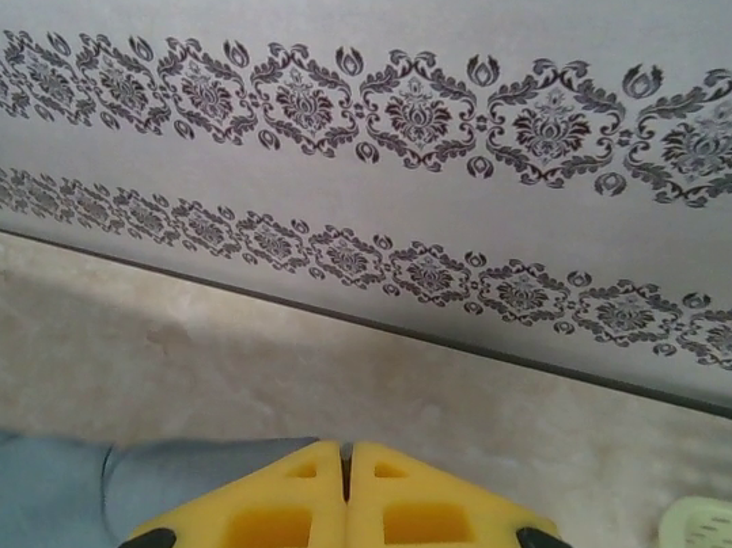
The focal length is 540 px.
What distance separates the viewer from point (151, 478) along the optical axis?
37.5 centimetres

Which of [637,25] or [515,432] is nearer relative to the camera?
[637,25]

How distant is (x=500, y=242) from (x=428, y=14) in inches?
5.47

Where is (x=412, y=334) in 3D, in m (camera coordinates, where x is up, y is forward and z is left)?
(-0.048, 0.427, -0.036)

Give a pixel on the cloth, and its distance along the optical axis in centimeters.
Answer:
(14,495), 38.4 centimeters

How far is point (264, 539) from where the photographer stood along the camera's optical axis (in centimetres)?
7.2

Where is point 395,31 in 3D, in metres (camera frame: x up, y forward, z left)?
(0.100, 0.220, -0.012)

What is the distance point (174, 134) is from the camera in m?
0.33

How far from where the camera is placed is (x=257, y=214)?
0.37m

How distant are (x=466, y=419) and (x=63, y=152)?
1.166 ft

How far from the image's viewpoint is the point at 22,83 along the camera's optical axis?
0.34 m

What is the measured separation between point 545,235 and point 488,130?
75 mm

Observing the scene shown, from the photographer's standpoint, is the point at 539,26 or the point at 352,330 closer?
the point at 539,26

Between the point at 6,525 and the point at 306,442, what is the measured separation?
22.9cm

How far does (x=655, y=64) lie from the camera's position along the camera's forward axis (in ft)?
0.65

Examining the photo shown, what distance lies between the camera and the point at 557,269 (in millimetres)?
311

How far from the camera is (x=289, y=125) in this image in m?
0.29
